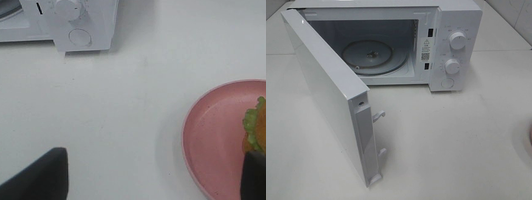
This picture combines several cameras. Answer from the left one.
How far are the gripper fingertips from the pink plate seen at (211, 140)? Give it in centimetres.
29.0 centimeters
